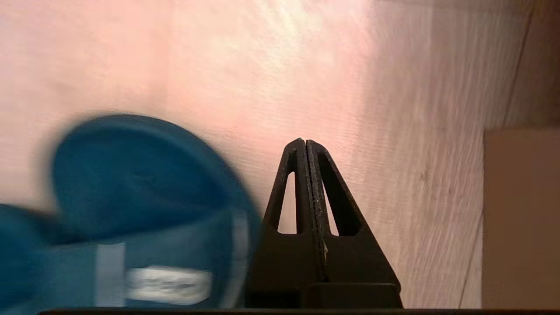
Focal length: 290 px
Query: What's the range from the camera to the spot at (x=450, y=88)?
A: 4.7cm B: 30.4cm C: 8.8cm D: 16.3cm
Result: D
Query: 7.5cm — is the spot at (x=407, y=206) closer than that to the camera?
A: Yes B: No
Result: B
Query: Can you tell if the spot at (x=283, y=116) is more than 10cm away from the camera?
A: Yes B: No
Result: A
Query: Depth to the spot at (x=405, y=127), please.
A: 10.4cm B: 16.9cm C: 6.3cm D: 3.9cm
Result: B
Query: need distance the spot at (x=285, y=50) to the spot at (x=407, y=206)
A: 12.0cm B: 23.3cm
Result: A
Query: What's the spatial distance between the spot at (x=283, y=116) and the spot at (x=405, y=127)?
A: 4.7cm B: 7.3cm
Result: B
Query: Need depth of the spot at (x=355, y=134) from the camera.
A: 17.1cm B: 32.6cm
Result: A
